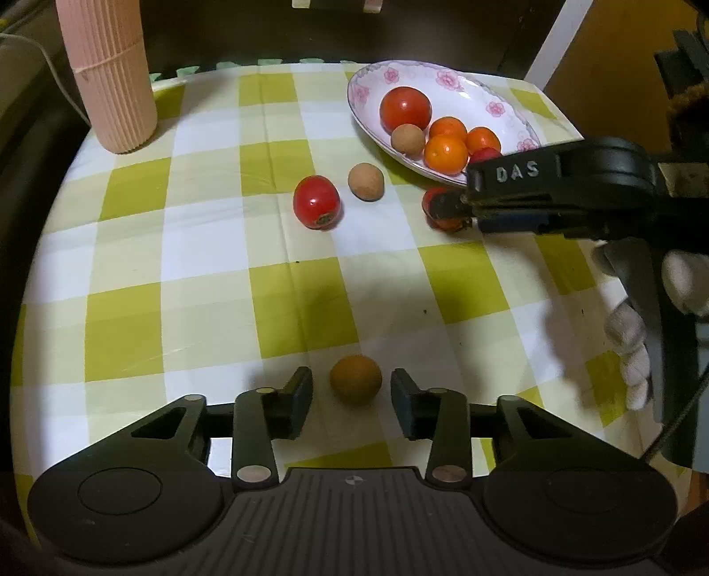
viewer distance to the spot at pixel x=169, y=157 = 22 cm
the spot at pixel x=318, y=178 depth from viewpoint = 20 cm
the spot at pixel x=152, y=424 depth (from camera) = 8 cm
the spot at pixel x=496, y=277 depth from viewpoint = 23 cm
